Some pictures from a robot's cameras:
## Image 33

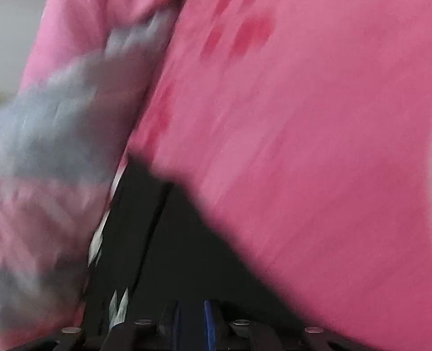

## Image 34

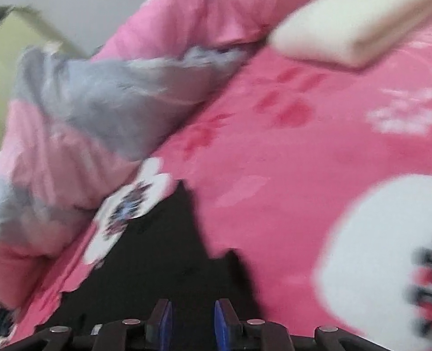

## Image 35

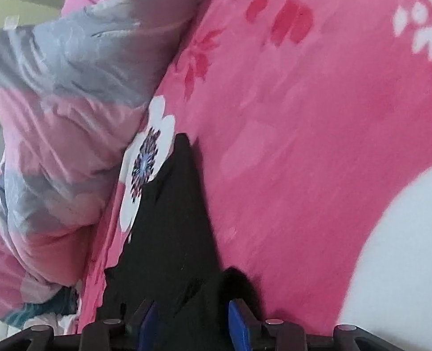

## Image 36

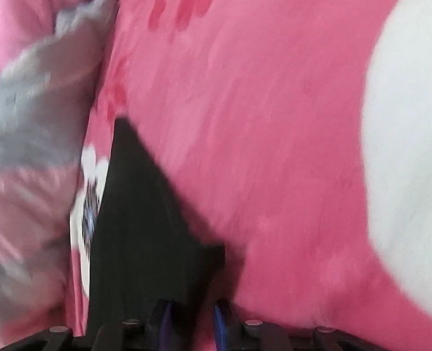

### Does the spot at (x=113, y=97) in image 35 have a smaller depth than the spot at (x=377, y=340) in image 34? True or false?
false

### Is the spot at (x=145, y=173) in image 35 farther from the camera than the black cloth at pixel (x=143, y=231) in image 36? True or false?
true

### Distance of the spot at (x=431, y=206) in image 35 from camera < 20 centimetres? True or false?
true

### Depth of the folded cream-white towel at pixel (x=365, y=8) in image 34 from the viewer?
33.0 centimetres

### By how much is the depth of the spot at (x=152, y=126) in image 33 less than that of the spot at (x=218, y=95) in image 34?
22.5 centimetres

